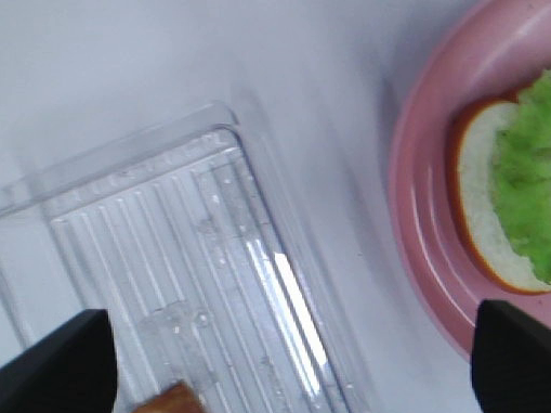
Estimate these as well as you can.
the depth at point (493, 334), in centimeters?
It's about 10.9 centimeters away.
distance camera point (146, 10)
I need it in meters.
Point (146, 10) sits about 0.282 meters away.
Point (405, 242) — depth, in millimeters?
That's 257 millimeters.
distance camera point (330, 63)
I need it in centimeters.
The camera is 27.5 centimeters from point (330, 63).
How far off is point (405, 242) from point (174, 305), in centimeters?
Looks like 13.0 centimeters.
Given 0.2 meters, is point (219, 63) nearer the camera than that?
no
